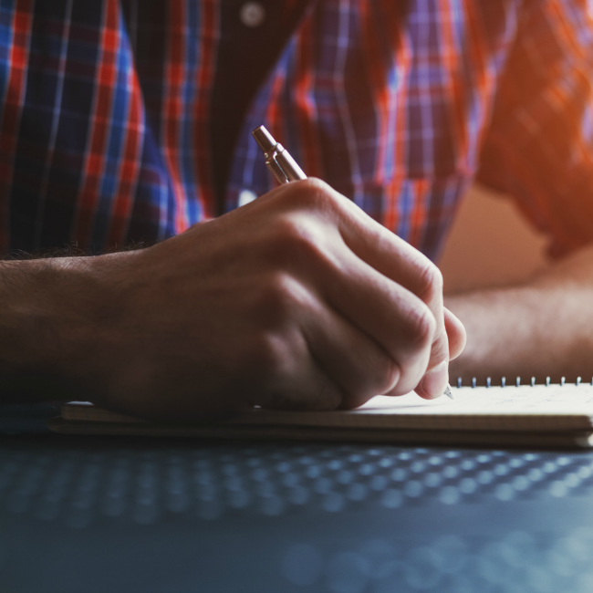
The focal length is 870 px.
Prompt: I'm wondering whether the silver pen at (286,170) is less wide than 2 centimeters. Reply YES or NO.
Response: YES

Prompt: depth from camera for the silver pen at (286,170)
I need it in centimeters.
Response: 33.9

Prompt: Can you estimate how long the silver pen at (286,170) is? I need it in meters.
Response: 0.128

